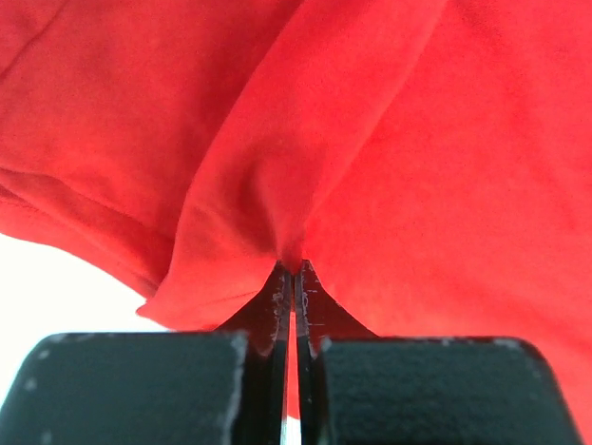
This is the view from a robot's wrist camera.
Distance of the red t-shirt near <427, 136> from the lens? No need to be exact.
I'd estimate 145 mm.
Estimate depth: the spot at <375, 79>. No need to be exact.
Approximately 125 mm.
I need to know which of the spot at <42, 219> and the spot at <35, 328> is farther from the camera.
The spot at <35, 328> is more distant.
Give me the depth of the spot at <25, 188>. No need to be exact.
I'd say 155 mm.
Range to the spot at <189, 258>? No need to be exact.
Looks like 158 mm.
From the camera's point of view, is the spot at <514, 221> or the spot at <467, 115> farther away?
The spot at <514, 221> is more distant.
